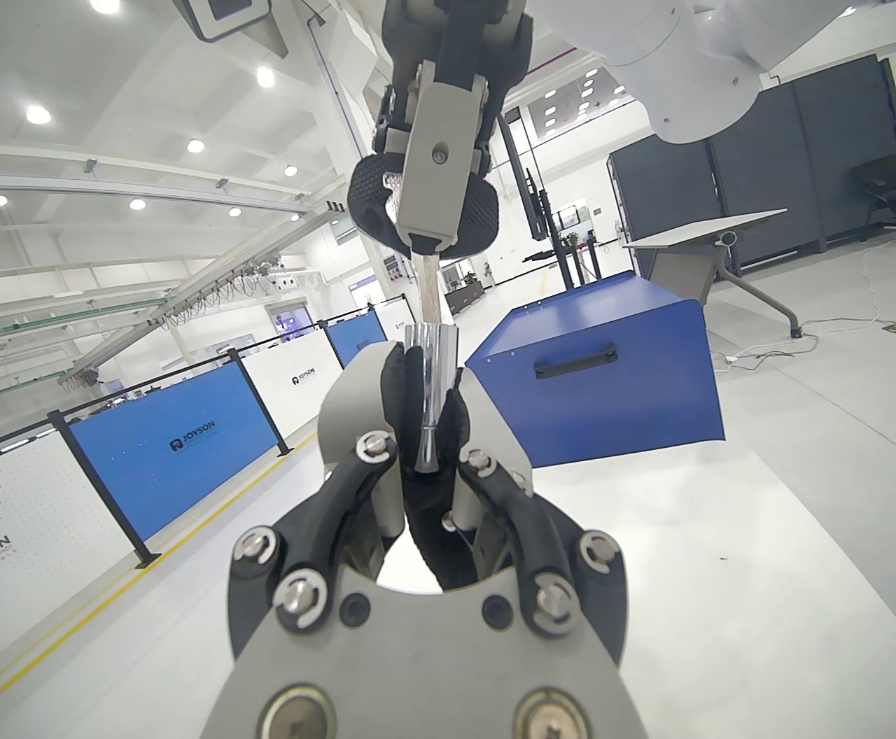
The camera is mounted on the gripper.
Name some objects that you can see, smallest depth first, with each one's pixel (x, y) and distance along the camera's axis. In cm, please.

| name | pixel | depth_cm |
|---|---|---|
| blue metal box | [621, 364] | 57.7 |
| blue barrier panel | [159, 453] | 272.9 |
| dark gray partition | [762, 164] | 291.3 |
| dark gray partition | [661, 186] | 330.9 |
| white barrier panel | [292, 378] | 397.2 |
| blue barrier panel | [348, 336] | 500.9 |
| white barrier panel | [393, 316] | 621.7 |

